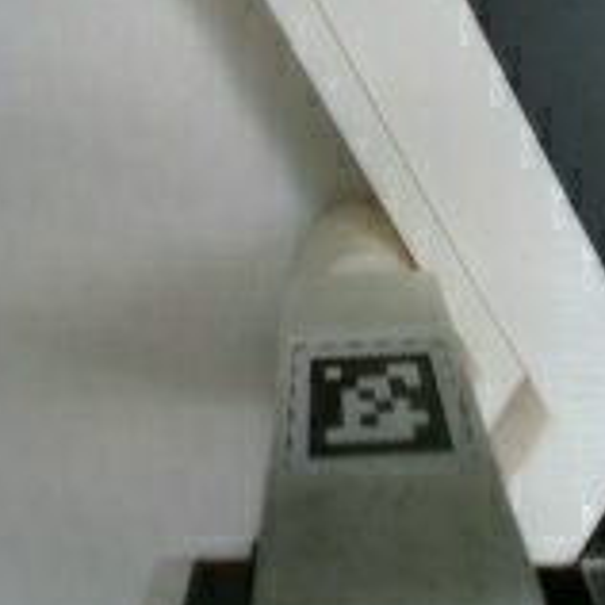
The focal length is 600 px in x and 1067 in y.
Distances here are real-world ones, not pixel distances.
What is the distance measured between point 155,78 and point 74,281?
3.4cm

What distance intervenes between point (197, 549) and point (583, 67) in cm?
12.0

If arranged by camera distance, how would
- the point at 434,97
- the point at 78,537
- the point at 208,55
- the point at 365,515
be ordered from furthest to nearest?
the point at 78,537 → the point at 208,55 → the point at 434,97 → the point at 365,515

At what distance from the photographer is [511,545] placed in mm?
68

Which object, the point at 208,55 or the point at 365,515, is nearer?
the point at 365,515

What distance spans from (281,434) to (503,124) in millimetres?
60

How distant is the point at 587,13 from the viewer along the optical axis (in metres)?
0.14

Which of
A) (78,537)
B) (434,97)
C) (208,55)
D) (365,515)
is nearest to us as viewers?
(365,515)

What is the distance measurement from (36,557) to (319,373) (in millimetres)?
106

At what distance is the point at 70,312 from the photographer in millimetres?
151

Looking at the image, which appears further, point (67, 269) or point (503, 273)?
point (67, 269)

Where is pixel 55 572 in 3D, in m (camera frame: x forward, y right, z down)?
(0.164, -0.064, 0.040)

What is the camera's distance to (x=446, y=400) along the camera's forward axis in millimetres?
85

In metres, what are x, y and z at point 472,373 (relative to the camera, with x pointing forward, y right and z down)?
(0.127, 0.036, 0.009)

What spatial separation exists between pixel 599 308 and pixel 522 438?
0.072ft

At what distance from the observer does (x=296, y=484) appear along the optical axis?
77 millimetres

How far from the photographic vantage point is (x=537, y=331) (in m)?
0.12

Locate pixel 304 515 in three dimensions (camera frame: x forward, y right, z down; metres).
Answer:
(0.073, 0.000, 0.014)

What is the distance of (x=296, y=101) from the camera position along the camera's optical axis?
0.14 m

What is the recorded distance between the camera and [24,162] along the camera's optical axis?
0.14m

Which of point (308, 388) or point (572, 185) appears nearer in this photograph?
point (308, 388)

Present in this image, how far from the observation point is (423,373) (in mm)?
89

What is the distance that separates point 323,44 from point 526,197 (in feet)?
0.14
